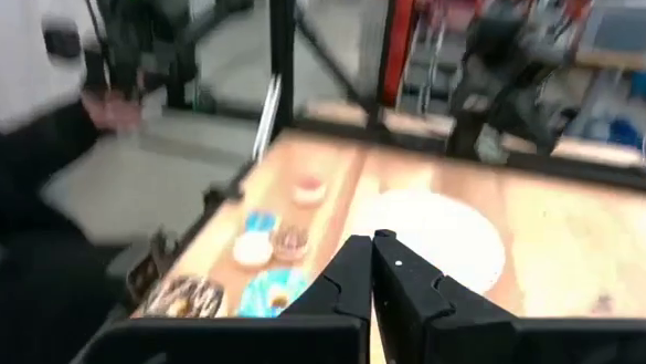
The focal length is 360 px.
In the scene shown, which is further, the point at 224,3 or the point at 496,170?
the point at 224,3

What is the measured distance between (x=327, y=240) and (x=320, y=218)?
0.045m

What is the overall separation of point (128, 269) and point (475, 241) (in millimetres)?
412

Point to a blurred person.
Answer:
[46, 147]

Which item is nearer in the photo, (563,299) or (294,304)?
(294,304)

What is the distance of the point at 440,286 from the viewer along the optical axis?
2.70 inches

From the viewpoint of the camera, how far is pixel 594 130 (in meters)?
2.403

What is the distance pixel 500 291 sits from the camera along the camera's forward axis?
41.7cm

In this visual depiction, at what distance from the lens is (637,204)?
22.84 inches

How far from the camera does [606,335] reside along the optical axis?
34mm

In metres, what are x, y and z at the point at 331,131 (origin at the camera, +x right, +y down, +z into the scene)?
(0.018, -0.100, 0.708)

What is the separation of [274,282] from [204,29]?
1.864 ft

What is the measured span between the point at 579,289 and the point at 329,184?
367mm

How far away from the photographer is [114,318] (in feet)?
1.196

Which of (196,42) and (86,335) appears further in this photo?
(196,42)

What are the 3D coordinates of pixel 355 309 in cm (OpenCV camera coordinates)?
(0.6, 2.2, 6.1)

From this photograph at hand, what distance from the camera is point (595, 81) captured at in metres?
2.069

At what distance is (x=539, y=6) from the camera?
5.769 ft
